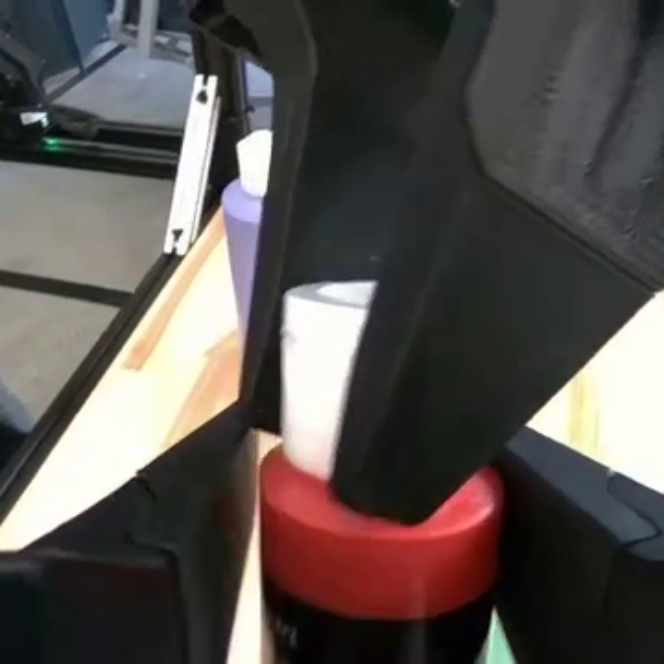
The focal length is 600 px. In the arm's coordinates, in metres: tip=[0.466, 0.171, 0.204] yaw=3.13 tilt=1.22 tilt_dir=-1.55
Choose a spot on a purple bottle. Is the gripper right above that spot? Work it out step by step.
Purple bottle: at (244, 194)
Going straight down, the gripper lands at: (367, 429)
Gap right in the image ≈ -0.048 m
Gap up in the image ≈ 0.204 m
Image right, in the arm's axes = (cos(yaw), sin(yaw)) = (cos(3.13), sin(3.13)) = (-1.000, 0.012)
Image up, in the arm's axes = (-sin(yaw), cos(yaw)) = (-0.012, -1.000)
Move = gap right · image right + gap up · image up = -0.048 · (-1.000, 0.012) + 0.204 · (-0.012, -1.000) = (0.046, -0.205) m
New position = tip + move = (0.466, 0.171) + (0.046, -0.205) = (0.512, -0.034) m
Length of the move = √(0.046² + (-0.205)²) = 0.210 m
Lined up (within 0.02 m)? 0.210 ≥ 0.02, so no
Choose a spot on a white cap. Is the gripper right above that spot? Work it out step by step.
White cap: at (257, 144)
Going straight down, the gripper lands at: (367, 429)
Gap right in the image ≈ -0.039 m
Gap up in the image ≈ 0.209 m
Image right, in the arm's axes = (cos(yaw), sin(yaw)) = (cos(3.13), sin(3.13)) = (-1.000, 0.012)
Image up, in the arm's axes = (-sin(yaw), cos(yaw)) = (-0.012, -1.000)
Move = gap right · image right + gap up · image up = -0.039 · (-1.000, 0.012) + 0.209 · (-0.012, -1.000) = (0.036, -0.209) m
New position = tip + move = (0.466, 0.171) + (0.036, -0.209) = (0.502, -0.038) m
Length of the move = √(0.036² + (-0.209)²) = 0.212 m
Lined up (within 0.02 m)? 0.212 ≥ 0.02, so no
